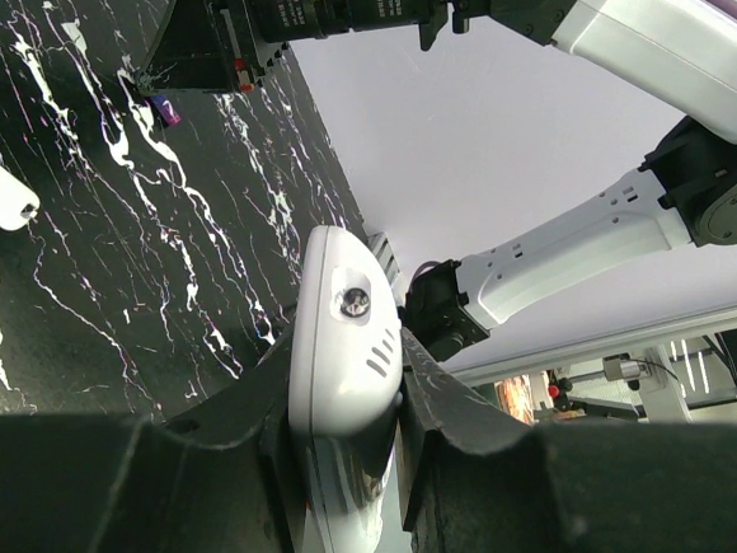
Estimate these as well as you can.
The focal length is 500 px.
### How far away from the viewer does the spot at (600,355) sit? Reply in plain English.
The z-distance from the camera to the spot at (600,355) is 83.6 cm.

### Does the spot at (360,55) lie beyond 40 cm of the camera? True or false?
true

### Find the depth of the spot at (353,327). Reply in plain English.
The distance between the lens and the spot at (353,327) is 8.6 cm.

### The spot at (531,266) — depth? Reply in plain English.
The camera is separated from the spot at (531,266) by 45.0 cm.

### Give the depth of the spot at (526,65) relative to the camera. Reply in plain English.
The range from the camera to the spot at (526,65) is 69.4 cm.

